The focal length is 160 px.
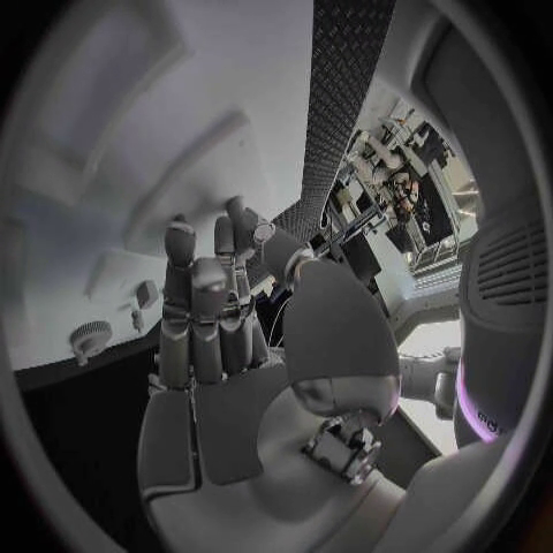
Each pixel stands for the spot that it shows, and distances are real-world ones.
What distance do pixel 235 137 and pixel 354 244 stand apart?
1232 mm

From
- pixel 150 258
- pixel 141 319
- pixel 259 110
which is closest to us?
pixel 259 110

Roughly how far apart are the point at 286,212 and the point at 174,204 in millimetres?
187

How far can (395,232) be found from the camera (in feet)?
7.528

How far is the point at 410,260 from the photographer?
2.434 meters

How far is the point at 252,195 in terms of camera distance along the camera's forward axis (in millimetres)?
148

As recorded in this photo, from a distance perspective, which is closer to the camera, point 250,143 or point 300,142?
point 250,143

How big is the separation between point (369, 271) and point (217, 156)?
48.80 inches

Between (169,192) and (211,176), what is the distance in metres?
0.030

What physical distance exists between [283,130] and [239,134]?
0.041m

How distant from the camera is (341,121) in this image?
0.125 meters

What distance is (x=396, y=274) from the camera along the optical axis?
8.389 feet

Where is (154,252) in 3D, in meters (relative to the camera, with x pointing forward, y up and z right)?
(0.114, 0.016, -0.105)

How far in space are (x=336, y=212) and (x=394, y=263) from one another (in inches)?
97.49

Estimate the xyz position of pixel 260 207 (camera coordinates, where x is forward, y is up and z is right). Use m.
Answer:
(0.180, 0.065, -0.014)

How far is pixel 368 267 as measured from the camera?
1.052 metres

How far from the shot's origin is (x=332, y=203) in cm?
110.4

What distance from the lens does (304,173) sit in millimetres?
179

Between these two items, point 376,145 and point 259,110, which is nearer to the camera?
point 259,110

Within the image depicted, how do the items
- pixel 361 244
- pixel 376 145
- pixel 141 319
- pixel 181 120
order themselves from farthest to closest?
1. pixel 376 145
2. pixel 361 244
3. pixel 141 319
4. pixel 181 120

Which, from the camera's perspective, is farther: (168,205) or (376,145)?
(376,145)

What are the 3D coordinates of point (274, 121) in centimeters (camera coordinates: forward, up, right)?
(8.9, 8.8, 0.2)

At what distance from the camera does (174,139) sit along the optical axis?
5.9 cm
